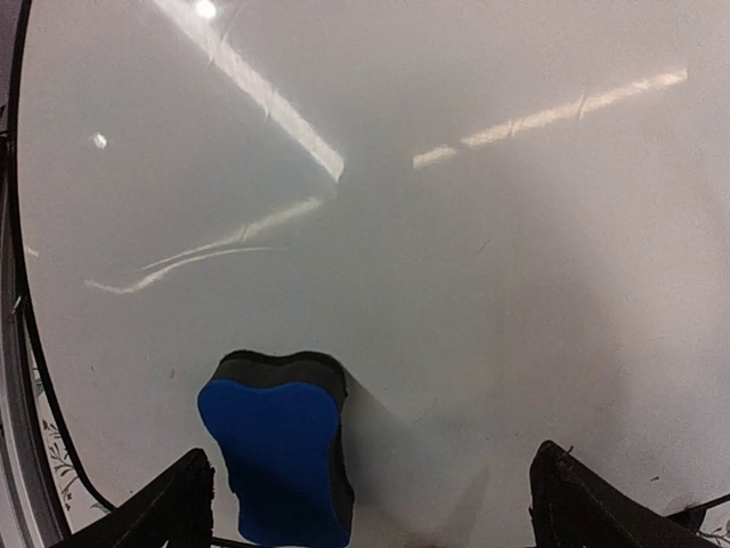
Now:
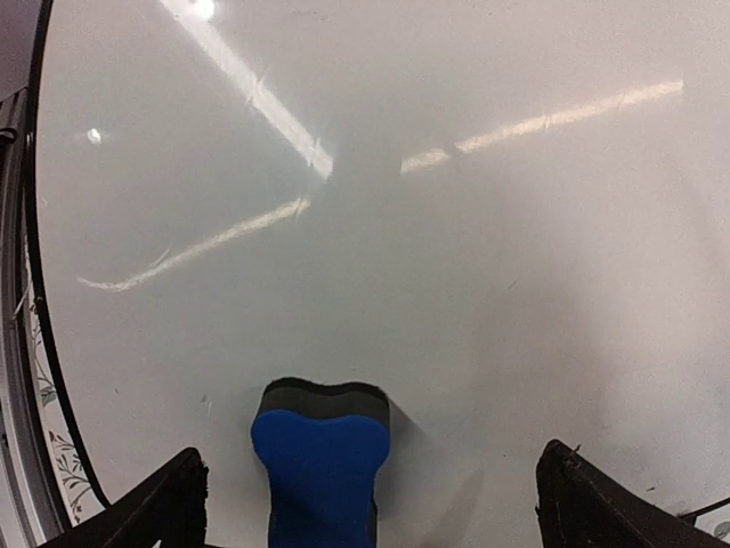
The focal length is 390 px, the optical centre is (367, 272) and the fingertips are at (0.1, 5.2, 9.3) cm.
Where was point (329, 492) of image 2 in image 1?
[282, 466]
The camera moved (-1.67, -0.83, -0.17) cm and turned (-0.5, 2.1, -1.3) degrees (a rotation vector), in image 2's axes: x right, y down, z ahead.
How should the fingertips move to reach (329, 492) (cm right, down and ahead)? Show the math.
In image 1: (282, 466)
Lens distortion: noticeable, but triangulation still works here
With the camera's turn undone = (282, 466) rotated by (0.5, -2.1, 1.3) degrees = (263, 461)
Disparity in x = 263 - 329 = -66 px
Pixels from centre = 263 - 367 = -104 px
Depth = (focal length × move right - pixels from centre × move ahead) / disparity = (390 × (-1.67) - (-104) × (-0.17)) / (-66) = (-651.3 - 17.68) / (-66) = -668.98 / (-66) = 10.1 cm
Right of the camera ≈ -1.1 cm
Down from the camera ≈ 6.4 cm
From the fingertips = (right, down, depth) - fingertips = (-1.1, 6.4, 10.1) - (0.1, 5.2, 9.3) = (-1.2, 1.2, 0.8) cm
Between the fingers? maybe
